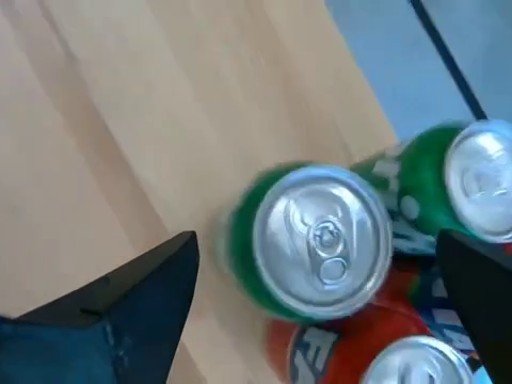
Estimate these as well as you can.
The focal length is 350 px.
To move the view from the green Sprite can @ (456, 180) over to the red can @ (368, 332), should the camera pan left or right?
Left.

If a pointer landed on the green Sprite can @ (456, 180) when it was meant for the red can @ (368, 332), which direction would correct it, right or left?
Left.

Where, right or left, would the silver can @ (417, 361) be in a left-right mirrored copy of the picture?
Left.

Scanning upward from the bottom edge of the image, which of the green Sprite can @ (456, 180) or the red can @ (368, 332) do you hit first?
The red can.

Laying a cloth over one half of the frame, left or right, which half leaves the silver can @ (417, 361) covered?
Right.

